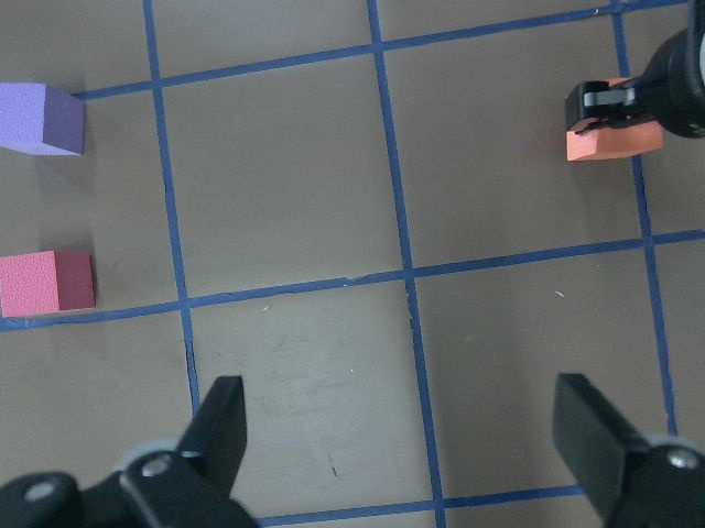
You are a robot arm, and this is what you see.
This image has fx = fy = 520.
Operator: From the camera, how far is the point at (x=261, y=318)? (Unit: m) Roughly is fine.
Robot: 0.54 meters
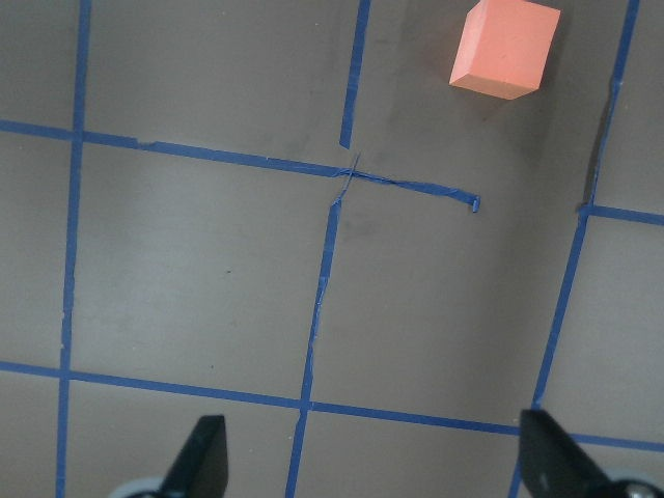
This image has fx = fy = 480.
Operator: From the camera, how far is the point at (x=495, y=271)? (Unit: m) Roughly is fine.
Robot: 0.47 meters
